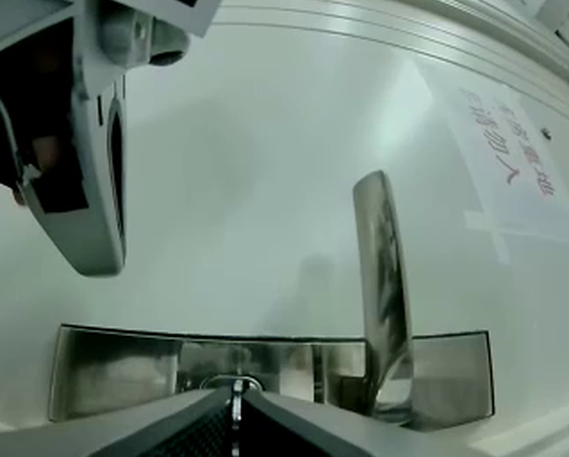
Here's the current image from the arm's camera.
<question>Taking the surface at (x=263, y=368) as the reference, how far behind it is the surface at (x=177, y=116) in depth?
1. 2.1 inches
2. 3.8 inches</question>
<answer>2. 3.8 inches</answer>
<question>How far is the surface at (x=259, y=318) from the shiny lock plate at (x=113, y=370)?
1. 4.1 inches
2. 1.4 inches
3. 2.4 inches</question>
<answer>1. 4.1 inches</answer>
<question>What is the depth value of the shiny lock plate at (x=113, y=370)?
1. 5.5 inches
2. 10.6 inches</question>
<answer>1. 5.5 inches</answer>
